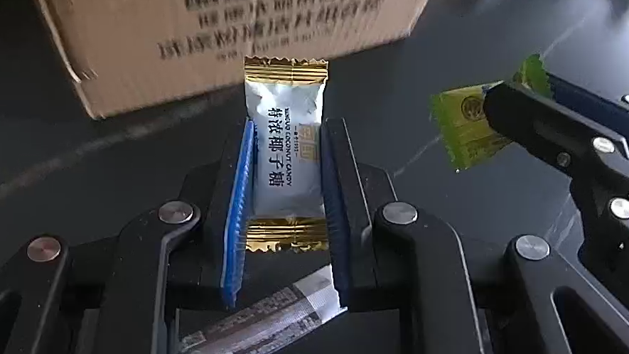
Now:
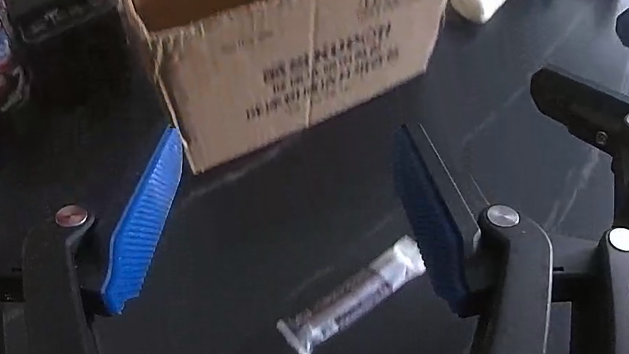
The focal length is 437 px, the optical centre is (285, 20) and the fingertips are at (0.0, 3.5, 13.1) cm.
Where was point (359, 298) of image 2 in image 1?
[274, 329]
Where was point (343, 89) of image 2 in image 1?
[299, 38]
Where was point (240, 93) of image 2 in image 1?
[150, 17]
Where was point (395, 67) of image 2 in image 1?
[372, 22]
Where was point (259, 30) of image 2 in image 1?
out of view
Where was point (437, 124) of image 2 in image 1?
[414, 105]
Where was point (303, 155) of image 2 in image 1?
[235, 118]
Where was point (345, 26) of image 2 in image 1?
out of view
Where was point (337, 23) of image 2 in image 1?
out of view
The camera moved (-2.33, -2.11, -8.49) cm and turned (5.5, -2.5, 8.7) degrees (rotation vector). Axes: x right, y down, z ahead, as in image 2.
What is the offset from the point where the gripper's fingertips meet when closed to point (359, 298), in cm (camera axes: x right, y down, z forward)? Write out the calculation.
Same point in image 1: (274, 329)
Lens distortion: large, but it has little effect on this depth
Without the rotation = (274, 329) rotated by (-5.5, 2.5, -8.7) degrees = (347, 394)
Parallax in y = 394 - 298 = 96 px
Pixels from centre = 394 - 20 = 374 px
Depth = (focal length * move down - pixels from centre * move ahead) / parallax = (437 * (-2.11) - 374 * (-8.49)) / 96 = (-922.07 - (-3175.26)) / 96 = 2253.19 / 96 = 23.5 cm
Right of the camera ≈ 4.8 cm
Down from the camera ≈ 17.7 cm
From the fingertips = (right, down, depth) - fingertips = (4.8, 17.7, 23.5) - (0.0, 3.5, 13.1) = (4.8, 14.2, 10.4) cm
Between the fingers? no
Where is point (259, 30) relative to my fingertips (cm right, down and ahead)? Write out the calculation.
Same point in image 1: out of view, so can't triangulate
Depth by eye ≈ 25.7 cm
Right of the camera = (x - centre x) * depth / focal length = (259 - 285) * 25.7 / 437 = -1.5 cm
Down from the camera = (y - centre y) * depth / focal length = (30 - 20) * 25.7 / 437 = 0.6 cm
From the fingertips = (right, down, depth) - fingertips = (-1.5, 0.6, 25.7) - (0.0, 3.5, 13.1) = (-1.5, -2.9, 12.6) cm
Between the fingers? no
